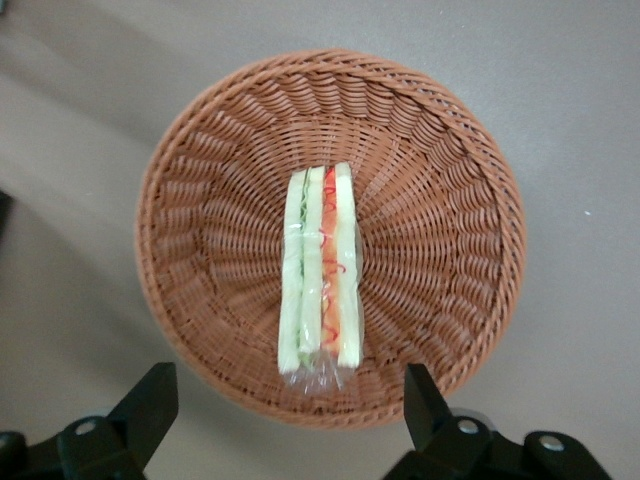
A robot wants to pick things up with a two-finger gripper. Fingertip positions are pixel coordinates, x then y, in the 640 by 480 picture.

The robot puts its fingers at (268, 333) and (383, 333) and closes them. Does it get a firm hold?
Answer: Yes

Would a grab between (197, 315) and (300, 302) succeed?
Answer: No

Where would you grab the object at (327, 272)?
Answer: [[263, 305], [380, 270]]

